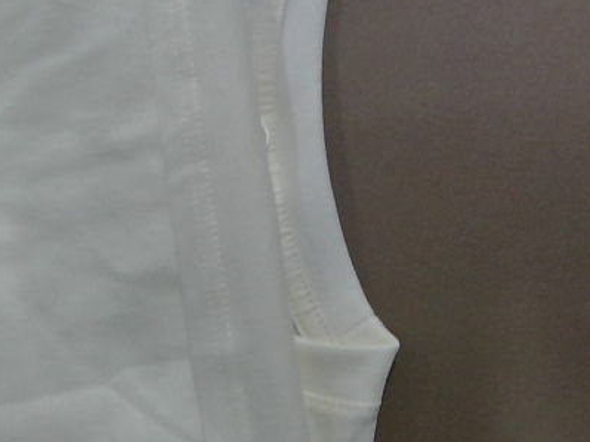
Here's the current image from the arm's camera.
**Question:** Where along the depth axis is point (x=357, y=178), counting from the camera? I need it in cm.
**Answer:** 25.8 centimetres

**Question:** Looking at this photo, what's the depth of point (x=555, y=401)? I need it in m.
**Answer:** 0.240 metres

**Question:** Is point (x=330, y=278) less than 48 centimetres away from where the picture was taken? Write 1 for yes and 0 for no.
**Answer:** 1

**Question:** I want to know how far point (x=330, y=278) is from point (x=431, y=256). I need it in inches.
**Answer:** 1.5 inches

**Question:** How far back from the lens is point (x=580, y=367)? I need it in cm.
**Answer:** 23.9 centimetres

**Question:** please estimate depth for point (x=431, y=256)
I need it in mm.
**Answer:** 251 millimetres

